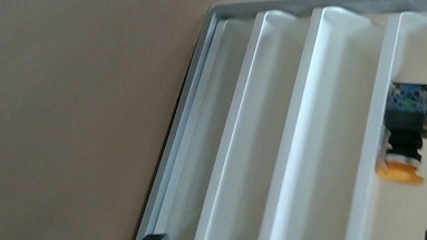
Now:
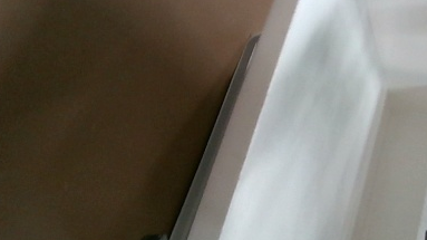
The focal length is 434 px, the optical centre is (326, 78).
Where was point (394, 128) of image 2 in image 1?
[351, 74]
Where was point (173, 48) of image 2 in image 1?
[102, 23]
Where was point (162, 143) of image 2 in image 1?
[111, 114]
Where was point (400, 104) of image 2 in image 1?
[357, 47]
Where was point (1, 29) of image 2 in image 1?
out of view
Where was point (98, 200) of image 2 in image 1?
[40, 167]
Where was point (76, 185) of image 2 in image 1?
[8, 153]
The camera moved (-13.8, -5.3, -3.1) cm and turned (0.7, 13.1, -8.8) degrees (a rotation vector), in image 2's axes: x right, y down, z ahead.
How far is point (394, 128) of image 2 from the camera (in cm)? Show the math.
Match in image 1: (351, 74)
Lens distortion: small
Without the rotation = (351, 74) rotated by (-0.7, -13.1, 8.8) degrees = (251, 76)
Disparity in x = 251 - 394 = -143 px
Pixels from centre = 251 - 326 = -75 px
Depth = (focal length · move right - pixels from centre · move ahead) / disparity = (434 · (-13.8) - (-75) · (-3.1)) / (-143) = (-5989.2 - 232.5) / (-143) = -6221.7 / (-143) = 43.5 cm
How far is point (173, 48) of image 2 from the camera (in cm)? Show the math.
Match in image 1: (102, 23)
Lens distortion: small
Without the rotation = (102, 23) rotated by (-0.7, -13.1, 8.8) degrees = (-29, -28)
Disparity in x = -29 - 173 = -202 px
Pixels from centre = -29 - 326 = -355 px
Depth = (focal length · move right - pixels from centre · move ahead) / disparity = (434 · (-13.8) - (-355) · (-3.1)) / (-202) = (-5989.2 - 1100.5) / (-202) = -7089.7 / (-202) = 35.1 cm
